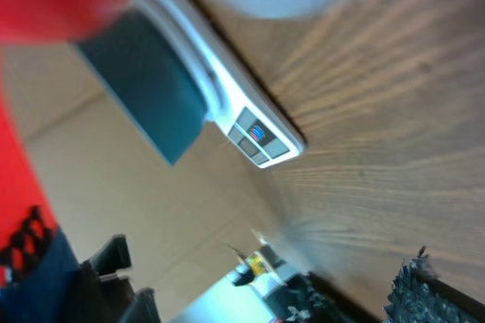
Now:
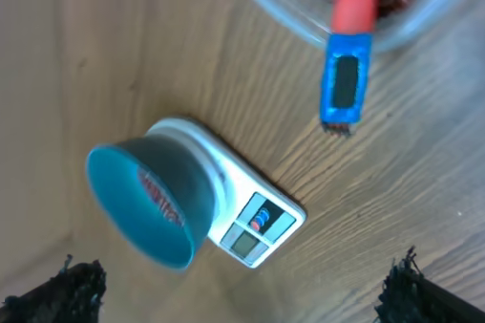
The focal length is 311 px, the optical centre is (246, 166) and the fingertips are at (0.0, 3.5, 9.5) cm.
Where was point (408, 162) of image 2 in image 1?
[435, 148]
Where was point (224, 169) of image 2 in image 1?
[213, 67]
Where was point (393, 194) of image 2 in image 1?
[407, 173]
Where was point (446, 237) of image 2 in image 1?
[463, 249]
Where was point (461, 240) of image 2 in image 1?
[483, 262]
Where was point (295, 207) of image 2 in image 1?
[291, 136]
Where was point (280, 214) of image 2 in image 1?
[273, 138]
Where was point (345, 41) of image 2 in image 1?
out of view
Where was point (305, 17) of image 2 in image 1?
out of view
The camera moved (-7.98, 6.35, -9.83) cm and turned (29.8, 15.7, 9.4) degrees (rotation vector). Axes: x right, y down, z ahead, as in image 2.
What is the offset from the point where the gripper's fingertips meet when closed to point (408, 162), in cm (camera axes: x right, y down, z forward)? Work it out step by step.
Match in image 1: (435, 148)
Lens distortion: small
With the camera's turn undone = (435, 148) rotated by (-29.8, -15.7, -9.4) degrees = (350, 288)
Parallax in y = 288 - 162 = 126 px
Pixels from centre = 288 - 166 = 122 px
Depth = (focal length * move down - pixels from centre * move ahead) / parallax = (311 * 6.35 - 122 * (-9.83)) / 126 = (1974.85 - (-1199.26)) / 126 = 3174.11 / 126 = 25.2 cm
Right of the camera = (x - centre x) * depth / focal length = (408 - 246) * 25.2 / 311 = 13.1 cm
Down from the camera = (y - centre y) * depth / focal length = (162 - 166) * 25.2 / 311 = -0.3 cm
From the fingertips = (right, down, depth) - fingertips = (13.1, -0.3, 25.2) - (0.0, 3.5, 9.5) = (13.1, -3.8, 15.7) cm
Between the fingers? no
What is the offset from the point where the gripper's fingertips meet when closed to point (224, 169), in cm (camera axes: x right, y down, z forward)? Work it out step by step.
Match in image 1: (213, 67)
Lens distortion: small
With the camera's turn undone = (213, 67) rotated by (-29.8, -15.7, -9.4) degrees = (119, 247)
Parallax in x = 119 - 224 = -105 px
Pixels from centre = 119 - 246 = -127 px
Depth = (focal length * move right - pixels from centre * move ahead) / parallax = (311 * (-7.98) - (-127) * (-9.83)) / (-105) = (-2481.78 - 1248.41) / (-105) = -3730.19 / (-105) = 35.5 cm
Right of the camera = (x - centre x) * depth / focal length = (224 - 246) * 35.5 / 311 = -2.5 cm
Down from the camera = (y - centre y) * depth / focal length = (169 - 166) * 35.5 / 311 = 0.3 cm
From the fingertips = (right, down, depth) - fingertips = (-2.5, 0.3, 35.5) - (0.0, 3.5, 9.5) = (-2.5, -3.2, 26.0) cm
Between the fingers? no
